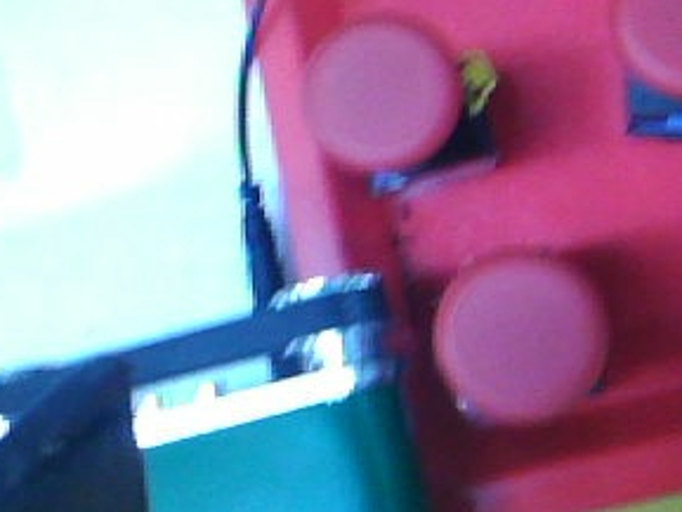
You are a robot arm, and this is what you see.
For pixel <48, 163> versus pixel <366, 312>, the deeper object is pixel <48, 163>.
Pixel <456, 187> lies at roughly 33.5 cm from the camera.
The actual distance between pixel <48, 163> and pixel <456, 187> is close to 12.5 cm.
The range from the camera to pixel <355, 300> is 27.0 cm.
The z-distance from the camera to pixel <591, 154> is 32.8 cm.
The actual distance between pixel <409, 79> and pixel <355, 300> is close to 5.2 cm.
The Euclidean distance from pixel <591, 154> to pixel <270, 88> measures 9.3 cm.
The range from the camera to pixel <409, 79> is 26.2 cm.
